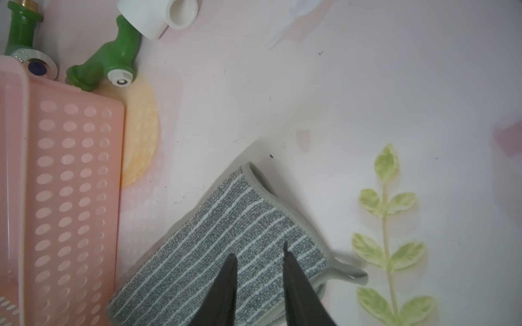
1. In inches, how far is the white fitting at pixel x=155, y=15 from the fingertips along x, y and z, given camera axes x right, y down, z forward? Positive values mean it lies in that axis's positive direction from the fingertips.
-3.8, -7.0, 2.9
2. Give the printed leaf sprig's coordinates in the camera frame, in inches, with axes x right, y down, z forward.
5.1, 4.5, 5.9
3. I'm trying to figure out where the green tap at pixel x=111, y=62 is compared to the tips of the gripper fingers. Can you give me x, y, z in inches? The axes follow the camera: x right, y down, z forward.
-6.1, -5.8, 3.8
